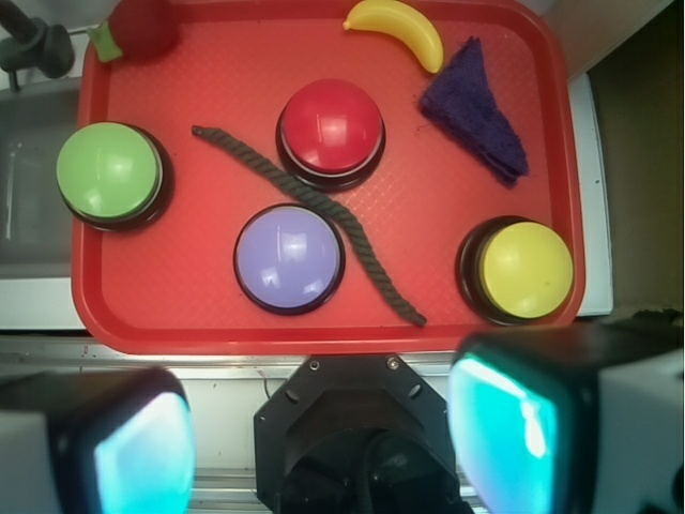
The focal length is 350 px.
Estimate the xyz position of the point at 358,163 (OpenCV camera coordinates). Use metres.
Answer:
(0.024, -0.073, 0.262)

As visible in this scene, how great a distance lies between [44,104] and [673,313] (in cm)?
54.2

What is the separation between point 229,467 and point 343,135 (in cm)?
27.0

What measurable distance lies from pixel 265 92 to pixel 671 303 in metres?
0.35

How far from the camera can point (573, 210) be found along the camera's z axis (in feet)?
0.89

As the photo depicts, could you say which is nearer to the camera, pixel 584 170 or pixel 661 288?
pixel 661 288

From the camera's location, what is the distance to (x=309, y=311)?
0.27 m

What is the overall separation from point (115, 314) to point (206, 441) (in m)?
0.12

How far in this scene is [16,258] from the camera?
0.28 meters

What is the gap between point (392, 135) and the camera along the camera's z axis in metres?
0.28

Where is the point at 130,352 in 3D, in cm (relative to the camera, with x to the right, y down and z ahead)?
(-14.9, 6.9, 26.3)

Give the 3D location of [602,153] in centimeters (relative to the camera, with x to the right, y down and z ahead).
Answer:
(24.5, -9.6, 29.4)

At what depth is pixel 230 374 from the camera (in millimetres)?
275

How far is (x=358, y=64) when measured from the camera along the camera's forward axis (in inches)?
11.32

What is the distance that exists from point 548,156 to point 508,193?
4.8 centimetres

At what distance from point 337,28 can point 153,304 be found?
273mm

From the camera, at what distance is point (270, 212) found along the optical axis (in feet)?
0.85

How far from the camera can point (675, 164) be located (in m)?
0.23

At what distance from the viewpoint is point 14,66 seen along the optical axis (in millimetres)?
260
